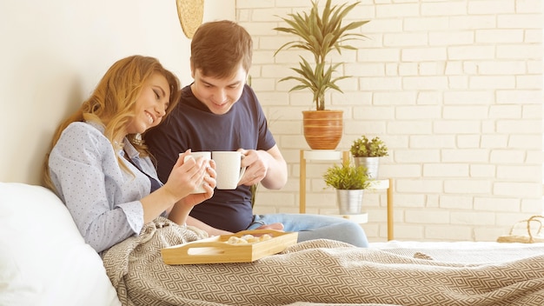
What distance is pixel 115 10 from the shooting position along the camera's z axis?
2.14m

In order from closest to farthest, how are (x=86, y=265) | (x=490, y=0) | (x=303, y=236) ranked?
(x=86, y=265)
(x=303, y=236)
(x=490, y=0)

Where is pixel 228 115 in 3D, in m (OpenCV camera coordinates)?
(-0.15, -0.13, 2.35)

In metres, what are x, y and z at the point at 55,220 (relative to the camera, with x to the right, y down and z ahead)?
(-0.42, 0.13, 1.32)

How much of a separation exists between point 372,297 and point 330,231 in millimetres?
870

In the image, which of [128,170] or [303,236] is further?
[303,236]

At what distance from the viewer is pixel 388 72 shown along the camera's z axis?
13.7 feet

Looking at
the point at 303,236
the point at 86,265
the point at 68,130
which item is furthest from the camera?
the point at 303,236

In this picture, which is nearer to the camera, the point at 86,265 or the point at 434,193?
the point at 86,265

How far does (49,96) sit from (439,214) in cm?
296

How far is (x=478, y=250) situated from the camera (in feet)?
6.71

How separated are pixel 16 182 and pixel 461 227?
3131mm

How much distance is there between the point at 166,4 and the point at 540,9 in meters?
2.39

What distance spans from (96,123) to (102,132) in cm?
3

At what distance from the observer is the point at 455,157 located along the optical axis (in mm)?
4105

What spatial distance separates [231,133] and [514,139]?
233 cm

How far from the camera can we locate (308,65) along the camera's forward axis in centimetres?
389

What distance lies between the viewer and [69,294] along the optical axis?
119cm

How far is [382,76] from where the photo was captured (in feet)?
13.7

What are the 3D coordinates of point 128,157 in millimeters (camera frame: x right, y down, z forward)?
(-404, 13, 1912)

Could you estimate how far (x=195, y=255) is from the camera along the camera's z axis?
138 cm

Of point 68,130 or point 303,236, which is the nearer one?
point 68,130

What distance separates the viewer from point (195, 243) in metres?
1.44
